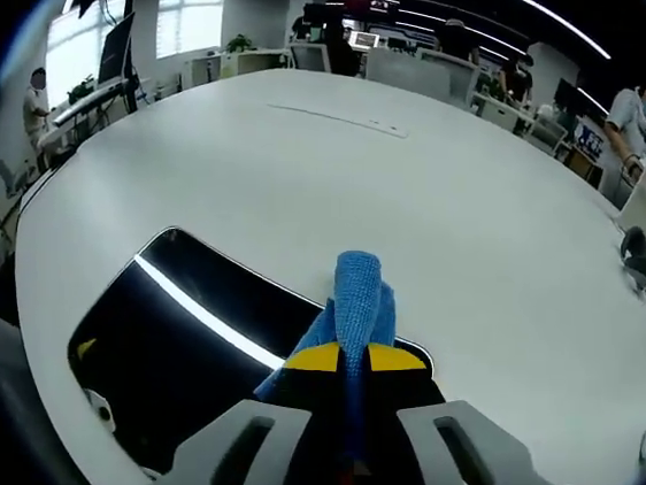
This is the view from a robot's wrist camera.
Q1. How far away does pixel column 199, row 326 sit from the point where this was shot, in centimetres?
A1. 12.7 cm.

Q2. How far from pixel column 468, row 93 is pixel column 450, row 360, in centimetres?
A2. 173.0 cm.

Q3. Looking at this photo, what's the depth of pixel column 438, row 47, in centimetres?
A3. 141.8 cm.

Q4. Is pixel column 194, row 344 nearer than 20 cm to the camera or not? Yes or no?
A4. Yes.

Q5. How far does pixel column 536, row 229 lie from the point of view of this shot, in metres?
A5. 0.232 m.

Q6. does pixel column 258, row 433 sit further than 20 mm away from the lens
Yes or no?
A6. Yes.

